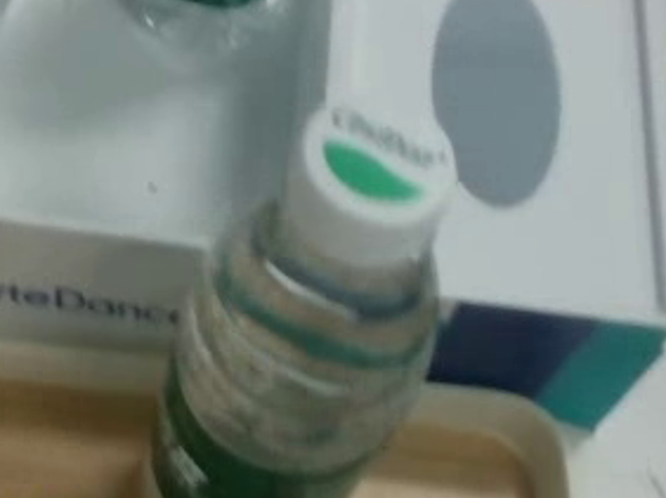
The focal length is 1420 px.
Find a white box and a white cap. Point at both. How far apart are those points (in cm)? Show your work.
White box: pixel (31, 187), depth ≈ 48.4 cm
White cap: pixel (369, 189), depth ≈ 27.3 cm
Offset across the image ≈ 8.5 cm
Depth offset = 48.4 - 27.3 = 21.1 cm
Distance = √(offset across the image² + depth offset²) = √(8.5² + 21.1²) = 22.7 cm
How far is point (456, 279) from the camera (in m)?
0.406
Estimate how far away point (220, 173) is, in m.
0.493
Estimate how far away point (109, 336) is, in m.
0.445
